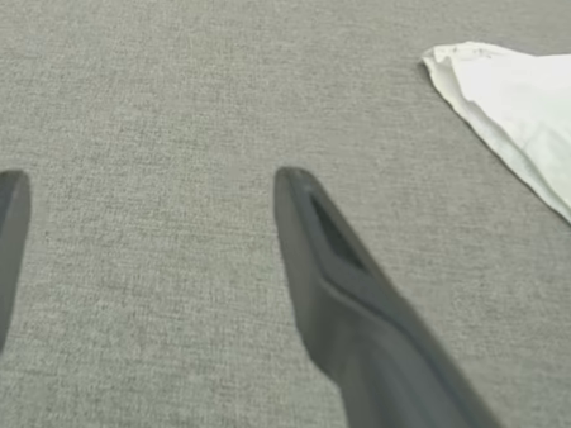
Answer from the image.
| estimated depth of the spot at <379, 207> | 227 millimeters |
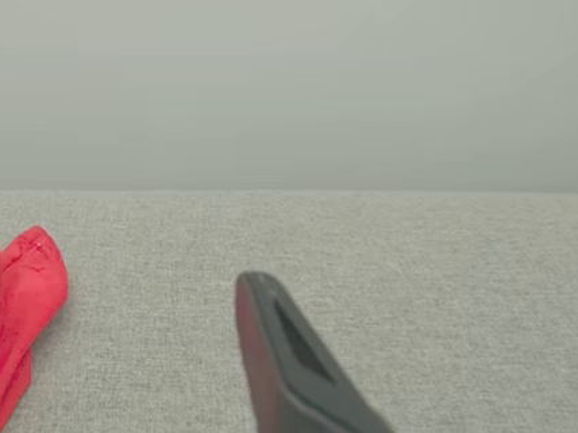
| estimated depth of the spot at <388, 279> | 383 millimeters |
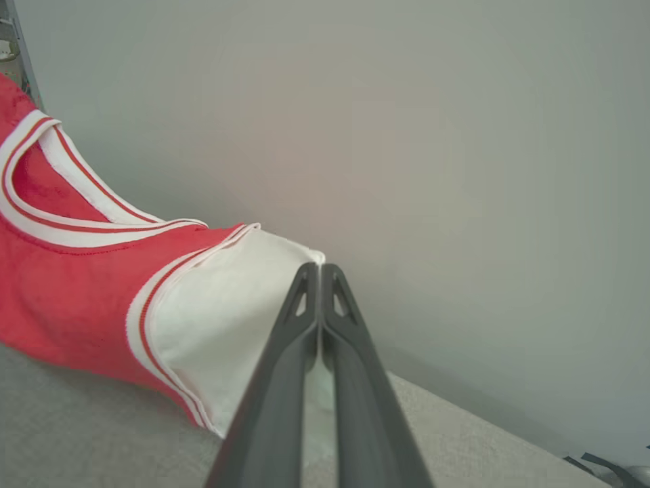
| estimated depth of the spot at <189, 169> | 513 millimeters |
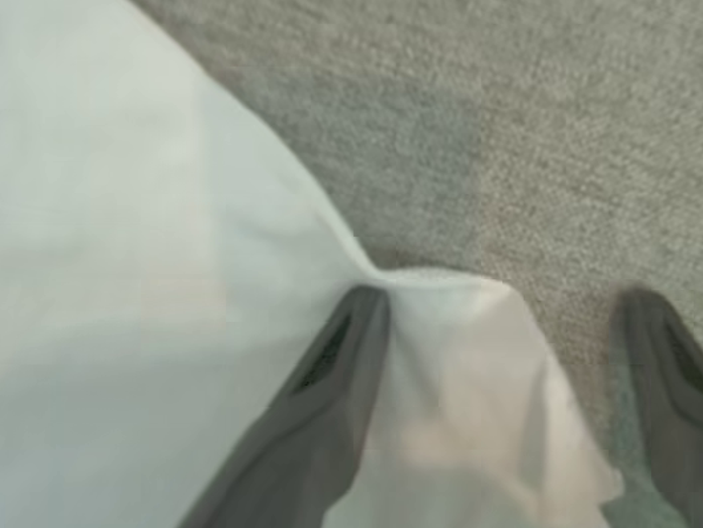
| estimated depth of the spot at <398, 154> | 86 millimeters |
